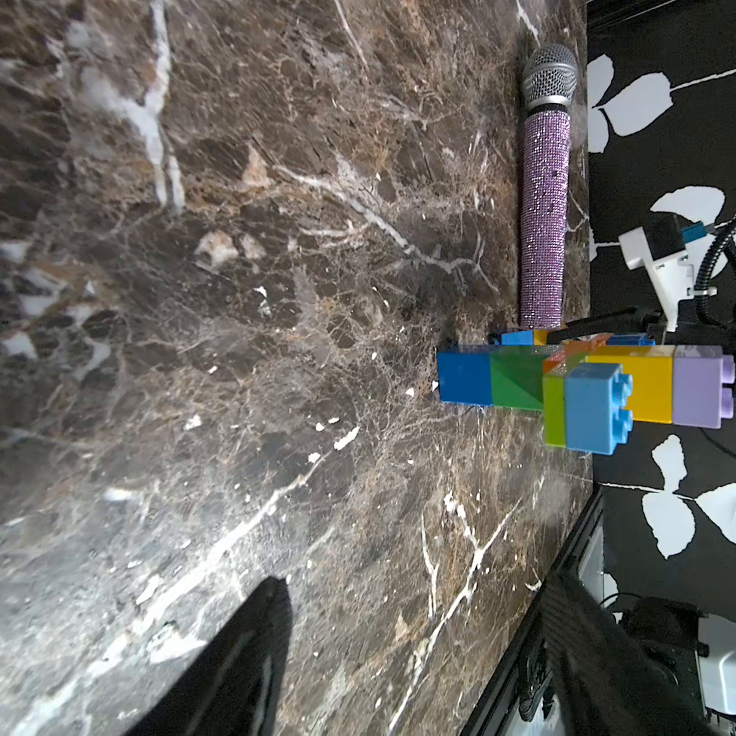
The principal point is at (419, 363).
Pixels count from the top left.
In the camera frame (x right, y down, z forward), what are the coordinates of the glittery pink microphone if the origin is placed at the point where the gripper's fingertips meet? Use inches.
4.8, -11.3, 10.5
